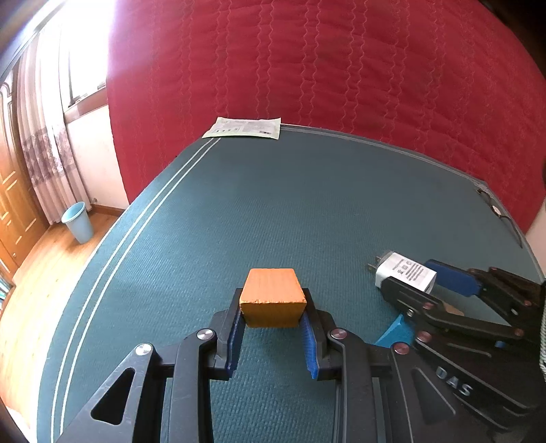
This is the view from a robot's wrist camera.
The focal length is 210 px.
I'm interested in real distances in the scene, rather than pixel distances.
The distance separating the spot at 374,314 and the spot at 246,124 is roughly 40.4 cm.
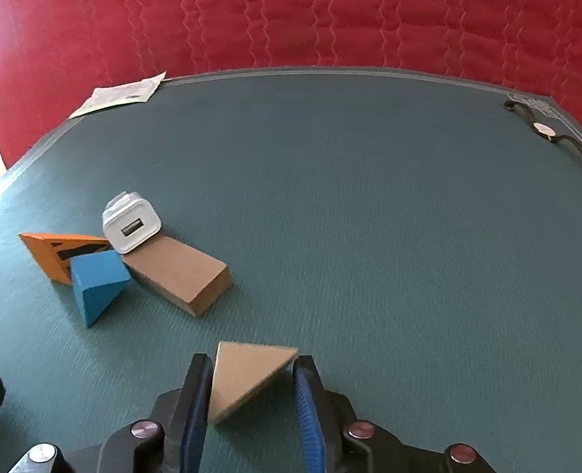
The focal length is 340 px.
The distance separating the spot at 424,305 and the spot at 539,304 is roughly 7.1 cm.
